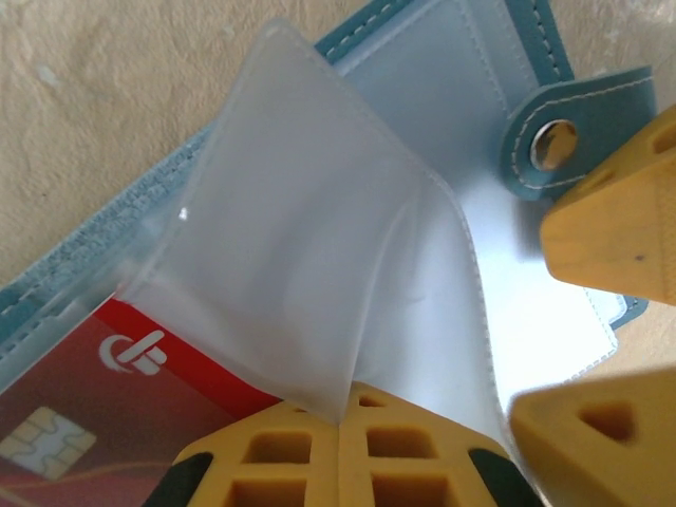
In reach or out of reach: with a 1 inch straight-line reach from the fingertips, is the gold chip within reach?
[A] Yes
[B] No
B
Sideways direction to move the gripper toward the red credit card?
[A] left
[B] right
A
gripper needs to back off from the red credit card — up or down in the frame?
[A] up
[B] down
B
